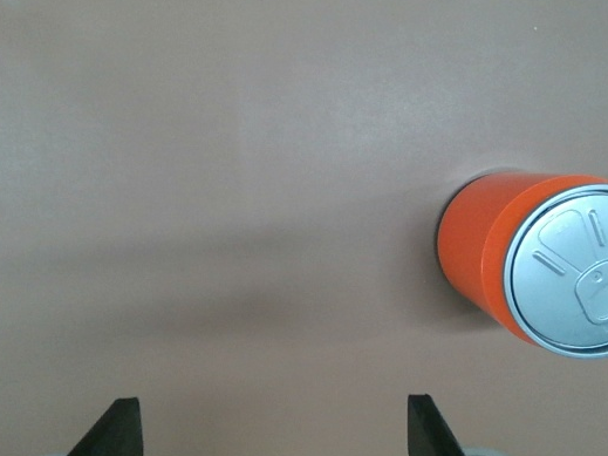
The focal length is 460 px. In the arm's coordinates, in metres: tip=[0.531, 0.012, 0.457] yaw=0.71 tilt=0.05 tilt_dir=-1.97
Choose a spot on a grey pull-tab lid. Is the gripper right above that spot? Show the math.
Grey pull-tab lid: pixel (589, 281)
Spot straight below the gripper: (309, 234)
Gap right in the picture: about 0.265 m
Gap up in the picture: about -0.019 m
Picture right, in the arm's axes = (cos(yaw), sin(yaw)) = (cos(0.71), sin(0.71)) = (0.758, 0.652)
Picture up, in the arm's axes = (-sin(yaw), cos(yaw)) = (-0.652, 0.758)
Move = gap right * picture right + gap up * picture up = 0.265 * (0.758, 0.652) + (-0.019) * (-0.652, 0.758) = (0.213, 0.158) m
Target = tip + move = (0.531, 0.012) + (0.213, 0.158) = (0.744, 0.170) m
Length of the move = sqrt(0.213^2 + 0.158^2) = 0.265 m
Lined up (within 0.02 m)? 0.265 >= 0.02, so no
